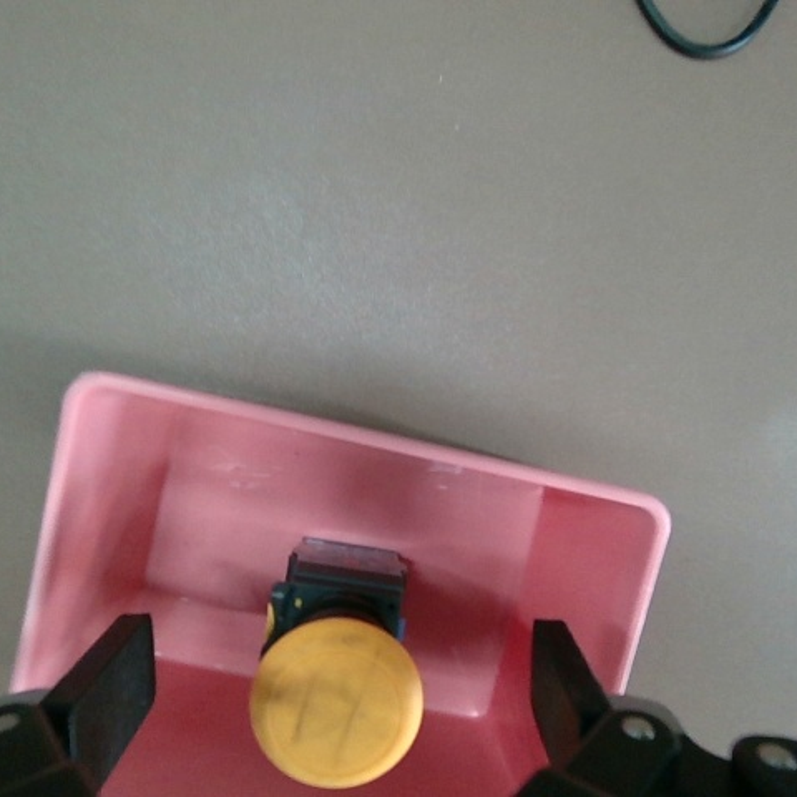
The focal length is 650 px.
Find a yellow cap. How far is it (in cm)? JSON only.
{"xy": [337, 696], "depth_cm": 14.1}
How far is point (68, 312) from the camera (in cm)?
21.0
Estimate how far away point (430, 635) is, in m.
0.227
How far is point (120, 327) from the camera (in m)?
0.212
